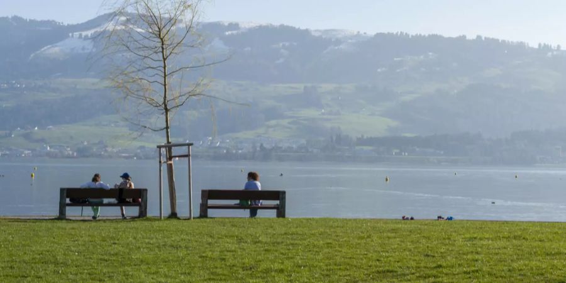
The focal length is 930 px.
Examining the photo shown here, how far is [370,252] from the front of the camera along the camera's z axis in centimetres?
1641

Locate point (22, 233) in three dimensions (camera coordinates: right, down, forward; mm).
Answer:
(-5454, 1932, 19406)

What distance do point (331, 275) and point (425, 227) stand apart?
19.8 ft

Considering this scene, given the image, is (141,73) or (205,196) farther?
(141,73)

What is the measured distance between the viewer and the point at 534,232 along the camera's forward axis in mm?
18828

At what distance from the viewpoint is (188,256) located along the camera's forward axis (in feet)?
53.7

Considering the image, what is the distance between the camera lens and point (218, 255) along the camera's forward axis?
16391mm

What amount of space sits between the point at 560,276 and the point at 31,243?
32.5ft

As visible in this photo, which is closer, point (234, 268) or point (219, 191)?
point (234, 268)

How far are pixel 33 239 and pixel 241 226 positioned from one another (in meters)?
4.84

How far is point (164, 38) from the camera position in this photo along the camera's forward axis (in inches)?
1022

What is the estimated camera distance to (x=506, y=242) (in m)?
17.2

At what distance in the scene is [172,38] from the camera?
2617cm

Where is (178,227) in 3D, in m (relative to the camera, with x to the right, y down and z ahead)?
(-2.32, 1.91, 20.47)

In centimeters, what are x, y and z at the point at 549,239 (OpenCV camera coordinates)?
(507, 186, 1762)

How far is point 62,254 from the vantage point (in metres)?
16.5

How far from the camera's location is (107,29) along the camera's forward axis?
2861 cm

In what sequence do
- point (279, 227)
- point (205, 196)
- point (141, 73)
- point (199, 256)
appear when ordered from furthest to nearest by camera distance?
point (141, 73) > point (205, 196) > point (279, 227) > point (199, 256)

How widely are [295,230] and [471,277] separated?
6109 mm

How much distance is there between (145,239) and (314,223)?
4.74 m

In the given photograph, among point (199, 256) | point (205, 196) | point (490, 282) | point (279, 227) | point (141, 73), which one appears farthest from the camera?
point (141, 73)

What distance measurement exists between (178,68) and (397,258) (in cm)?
1413

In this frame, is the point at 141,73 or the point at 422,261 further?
the point at 141,73
